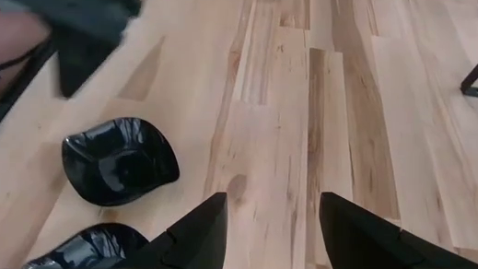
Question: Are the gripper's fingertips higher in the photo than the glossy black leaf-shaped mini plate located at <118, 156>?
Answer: no

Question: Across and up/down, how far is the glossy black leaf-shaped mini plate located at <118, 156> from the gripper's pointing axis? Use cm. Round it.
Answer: 13 to the left, 5 down

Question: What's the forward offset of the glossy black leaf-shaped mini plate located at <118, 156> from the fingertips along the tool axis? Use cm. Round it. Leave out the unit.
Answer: 17

